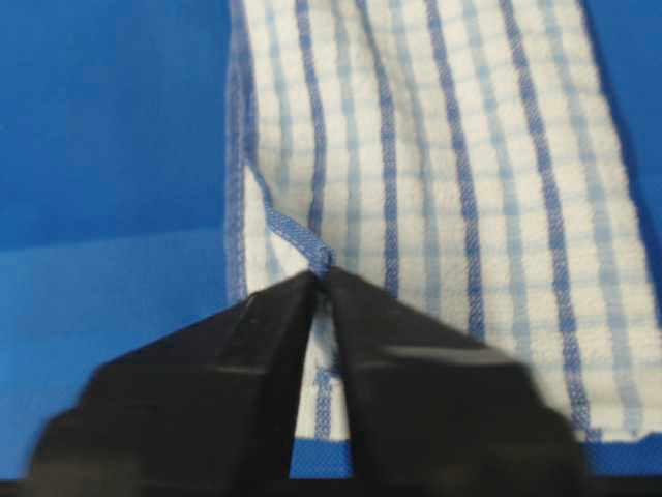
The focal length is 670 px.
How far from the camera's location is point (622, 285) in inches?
7.78

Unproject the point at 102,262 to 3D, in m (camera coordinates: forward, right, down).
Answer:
(0.230, -0.077, 0.001)

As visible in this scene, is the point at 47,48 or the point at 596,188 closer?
the point at 596,188

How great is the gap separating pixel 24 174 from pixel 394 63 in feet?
0.46

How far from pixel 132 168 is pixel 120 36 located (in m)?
0.06

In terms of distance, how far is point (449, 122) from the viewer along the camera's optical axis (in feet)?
0.74

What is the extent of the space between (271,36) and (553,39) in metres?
0.10

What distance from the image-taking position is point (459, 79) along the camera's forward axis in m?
0.23

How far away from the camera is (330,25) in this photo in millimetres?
233

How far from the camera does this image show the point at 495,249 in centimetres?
20.8

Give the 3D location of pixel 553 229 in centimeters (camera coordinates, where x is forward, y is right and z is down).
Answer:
(20.6, 7.0, -0.9)

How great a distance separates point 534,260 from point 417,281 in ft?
0.12

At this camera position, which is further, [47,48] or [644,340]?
[47,48]

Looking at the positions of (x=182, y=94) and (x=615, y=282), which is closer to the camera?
(x=615, y=282)

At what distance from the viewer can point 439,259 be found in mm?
208

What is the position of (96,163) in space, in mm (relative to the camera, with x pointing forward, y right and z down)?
(244, -84, -35)

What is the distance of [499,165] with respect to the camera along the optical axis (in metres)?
0.22

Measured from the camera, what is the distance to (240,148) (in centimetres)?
22.9

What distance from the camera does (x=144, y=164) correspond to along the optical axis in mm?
241

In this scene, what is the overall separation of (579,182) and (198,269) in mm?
125

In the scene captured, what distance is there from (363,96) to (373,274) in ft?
0.20
